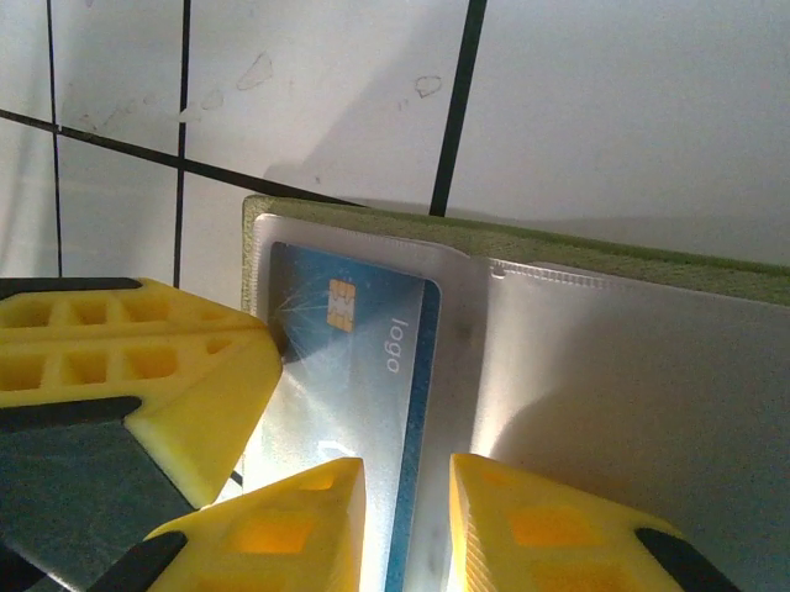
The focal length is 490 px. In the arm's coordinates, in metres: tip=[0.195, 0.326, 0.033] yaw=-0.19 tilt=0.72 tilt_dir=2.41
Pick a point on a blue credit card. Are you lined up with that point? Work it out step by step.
Blue credit card: at (354, 321)
Spot straight below the gripper: (435, 460)
Gap right in the image ~ -0.022 m
Gap up in the image ~ 0.027 m
Image right, in the arm's axes = (cos(yaw), sin(yaw)) = (cos(-0.19), sin(-0.19)) = (0.982, -0.189)
Image up, in the arm's axes = (-sin(yaw), cos(yaw)) = (0.189, 0.982)
Move = gap right * image right + gap up * image up = -0.022 * (0.982, -0.189) + 0.027 * (0.189, 0.982) = (-0.017, 0.031) m
New position = tip + move = (0.195, 0.326) + (-0.017, 0.031) = (0.178, 0.357) m
Distance to move = sqrt((-0.017)**2 + 0.031**2) = 0.035 m
Lined up (within 0.02 m)? 0.035 >= 0.02, so no
